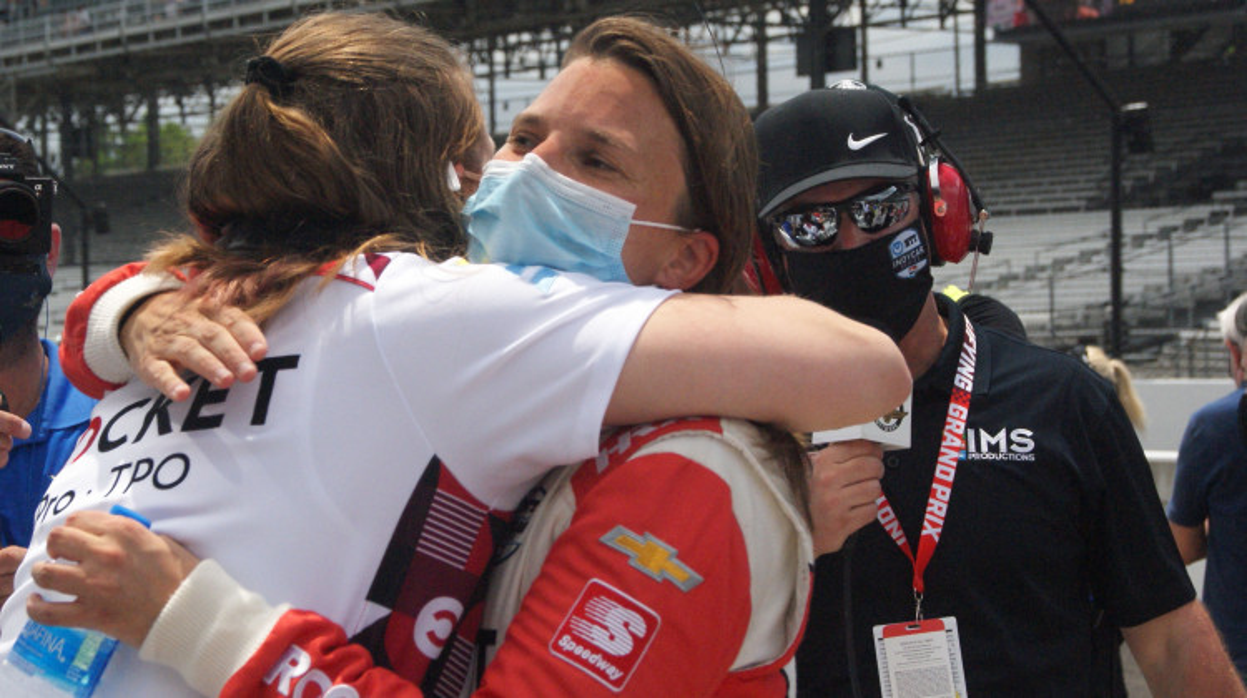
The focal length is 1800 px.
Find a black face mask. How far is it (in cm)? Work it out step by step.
Pixel: (868, 280)
Edges: (788, 276), (931, 281)
Size in pixels = √((931 − 788)² + (281 − 276)²) = 143 px
Actual size ≈ 13.4 cm
Distance = focal length × actual size / size in pixels = 1800 × 13.4 / 143 = 168.7 cm
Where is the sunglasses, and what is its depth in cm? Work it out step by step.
Pixel: (828, 216)
Edges: (775, 235), (911, 198)
Size in pixels = √((911 − 775)² + (235 − 198)²) = 141 px
Actual size ≈ 13.2 cm
Distance = focal length × actual size / size in pixels = 1800 × 13.2 / 141 = 168.5 cm
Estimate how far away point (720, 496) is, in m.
1.164
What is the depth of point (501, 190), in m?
1.276
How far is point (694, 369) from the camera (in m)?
1.173
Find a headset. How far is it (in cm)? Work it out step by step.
Pixel: (938, 205)
Edges: (745, 275), (968, 181)
Size in pixels = √((968 − 745)² + (275 − 181)²) = 242 px
Actual size ≈ 23.1 cm
Distance = focal length × actual size / size in pixels = 1800 × 23.1 / 242 = 171.8 cm
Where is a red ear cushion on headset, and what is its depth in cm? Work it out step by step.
Pixel: (951, 216)
Edges: (950, 165), (953, 263)
Size in pixels = √((953 − 950)² + (263 − 165)²) = 98 px
Actual size ≈ 9.4 cm
Distance = focal length × actual size / size in pixels = 1800 × 9.4 / 98 = 172.7 cm
